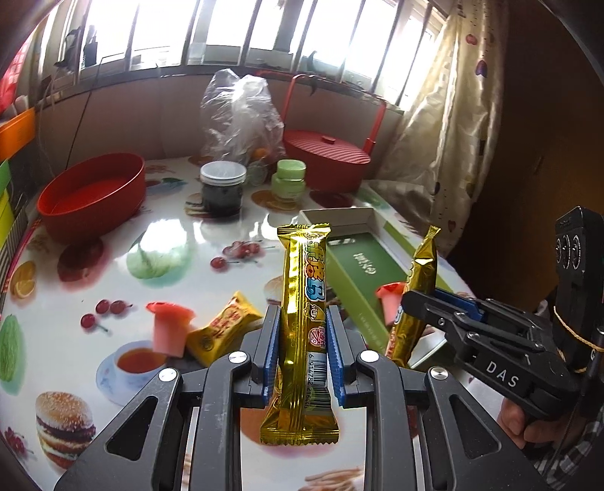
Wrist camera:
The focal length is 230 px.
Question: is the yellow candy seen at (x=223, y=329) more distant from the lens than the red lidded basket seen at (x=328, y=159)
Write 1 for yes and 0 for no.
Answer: 0

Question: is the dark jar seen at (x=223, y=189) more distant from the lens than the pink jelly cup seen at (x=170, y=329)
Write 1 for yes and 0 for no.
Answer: 1

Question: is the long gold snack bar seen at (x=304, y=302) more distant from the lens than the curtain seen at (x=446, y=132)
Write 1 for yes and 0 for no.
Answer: 0

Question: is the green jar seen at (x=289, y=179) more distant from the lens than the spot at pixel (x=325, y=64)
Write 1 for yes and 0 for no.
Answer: 0

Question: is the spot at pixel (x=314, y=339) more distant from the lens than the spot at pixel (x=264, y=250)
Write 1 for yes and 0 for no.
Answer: 0

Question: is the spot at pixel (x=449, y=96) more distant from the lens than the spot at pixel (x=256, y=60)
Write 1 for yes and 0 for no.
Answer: 1

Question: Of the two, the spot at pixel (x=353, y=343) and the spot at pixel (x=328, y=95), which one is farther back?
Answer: the spot at pixel (x=328, y=95)

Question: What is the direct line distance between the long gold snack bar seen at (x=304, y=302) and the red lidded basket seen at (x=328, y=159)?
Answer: about 0.377 m

